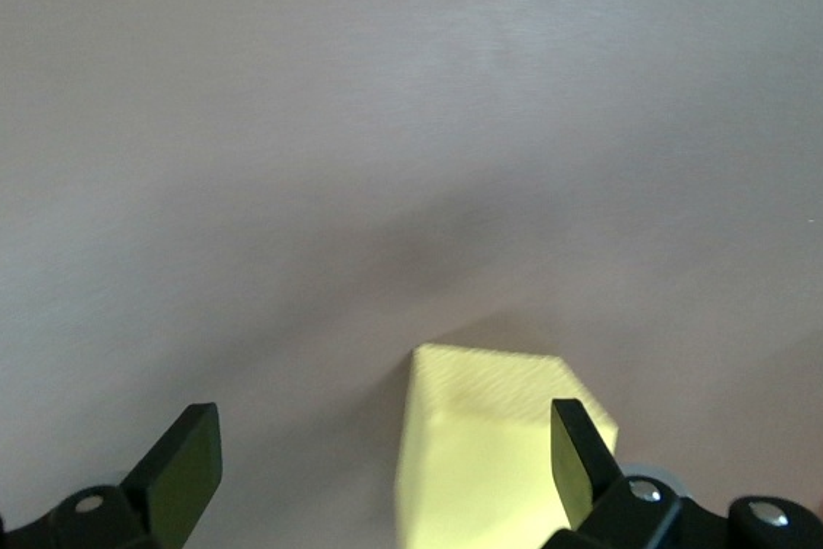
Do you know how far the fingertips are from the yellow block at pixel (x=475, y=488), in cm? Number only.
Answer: 4.3
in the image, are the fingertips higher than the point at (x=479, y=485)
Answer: yes
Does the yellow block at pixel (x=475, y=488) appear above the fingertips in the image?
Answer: no
